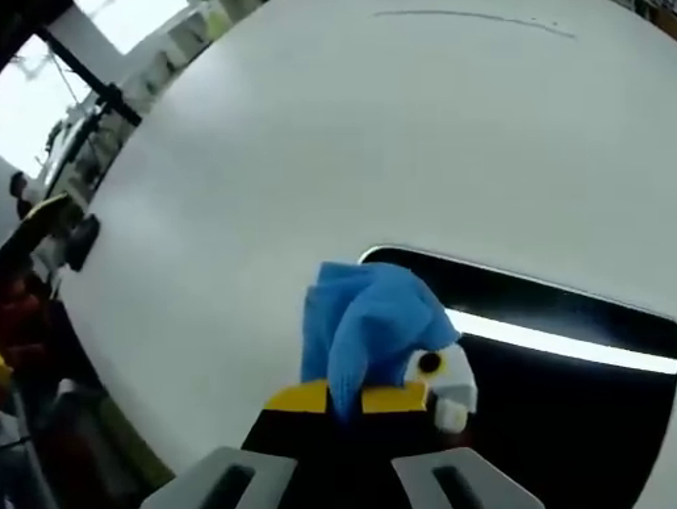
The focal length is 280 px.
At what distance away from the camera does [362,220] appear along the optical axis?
16.7 centimetres

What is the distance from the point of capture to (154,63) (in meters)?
2.807

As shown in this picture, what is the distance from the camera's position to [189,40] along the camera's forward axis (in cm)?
290.9

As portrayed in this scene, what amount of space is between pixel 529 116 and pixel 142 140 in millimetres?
553

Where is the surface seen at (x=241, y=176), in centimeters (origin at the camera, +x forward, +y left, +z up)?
(22.0, 8.3, 6.6)

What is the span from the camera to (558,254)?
0.394 ft

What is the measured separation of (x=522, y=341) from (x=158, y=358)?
249mm

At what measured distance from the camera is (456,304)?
0.419 ft

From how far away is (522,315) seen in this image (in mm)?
114

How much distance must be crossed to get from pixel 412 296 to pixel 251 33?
0.623m

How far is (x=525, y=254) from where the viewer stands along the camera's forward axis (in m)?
0.127

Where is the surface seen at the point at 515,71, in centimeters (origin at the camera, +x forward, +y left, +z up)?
(17.8, -16.8, 17.1)

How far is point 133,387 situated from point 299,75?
1.193 feet

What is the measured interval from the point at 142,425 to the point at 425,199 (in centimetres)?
28.6

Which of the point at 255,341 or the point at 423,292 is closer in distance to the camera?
the point at 423,292

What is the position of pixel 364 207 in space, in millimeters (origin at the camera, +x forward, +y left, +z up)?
(170, -16, 29)

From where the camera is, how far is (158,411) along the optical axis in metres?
0.162

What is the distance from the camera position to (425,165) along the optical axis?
168mm

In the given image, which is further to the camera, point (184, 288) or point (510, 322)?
point (184, 288)

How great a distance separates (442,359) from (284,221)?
0.133 metres

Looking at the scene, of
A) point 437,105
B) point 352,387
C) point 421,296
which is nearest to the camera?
point 352,387

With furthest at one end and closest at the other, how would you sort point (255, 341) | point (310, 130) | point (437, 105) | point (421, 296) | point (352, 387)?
point (310, 130) > point (437, 105) > point (255, 341) > point (421, 296) > point (352, 387)

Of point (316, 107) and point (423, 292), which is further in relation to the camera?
point (316, 107)
